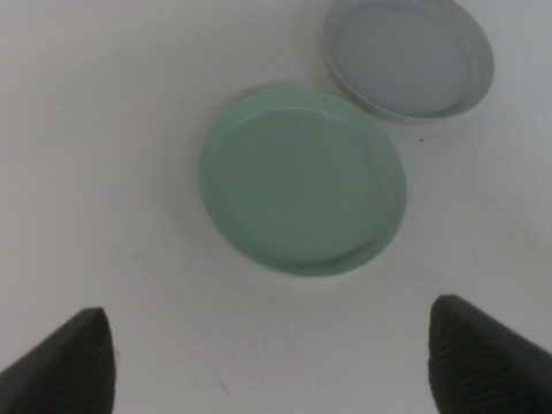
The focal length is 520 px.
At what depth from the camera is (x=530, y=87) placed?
0.59 meters

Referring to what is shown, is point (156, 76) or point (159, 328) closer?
point (159, 328)

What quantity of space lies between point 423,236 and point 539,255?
0.11m

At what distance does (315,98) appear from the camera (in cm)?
49.9

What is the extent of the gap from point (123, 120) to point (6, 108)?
0.10 metres

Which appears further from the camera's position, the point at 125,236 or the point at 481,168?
the point at 481,168

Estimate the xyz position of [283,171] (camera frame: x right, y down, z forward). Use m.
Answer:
(0.007, -0.032, 0.468)

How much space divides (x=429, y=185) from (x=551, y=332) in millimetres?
163

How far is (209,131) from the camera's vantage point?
467mm

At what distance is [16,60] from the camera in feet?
1.64

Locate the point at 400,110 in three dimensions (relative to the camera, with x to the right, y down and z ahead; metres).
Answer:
(0.130, -0.100, 0.550)

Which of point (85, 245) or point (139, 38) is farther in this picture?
point (139, 38)

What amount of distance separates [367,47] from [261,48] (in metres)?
0.12

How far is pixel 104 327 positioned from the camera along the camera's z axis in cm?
11.2

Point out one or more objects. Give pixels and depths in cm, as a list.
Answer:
- light grey-blue bowl (407, 55): 59.0 cm
- pale mint green bowl (301, 179): 46.6 cm

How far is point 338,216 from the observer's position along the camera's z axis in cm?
45.3

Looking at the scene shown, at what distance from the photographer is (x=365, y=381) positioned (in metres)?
0.41

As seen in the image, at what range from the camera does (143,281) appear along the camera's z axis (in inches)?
16.52
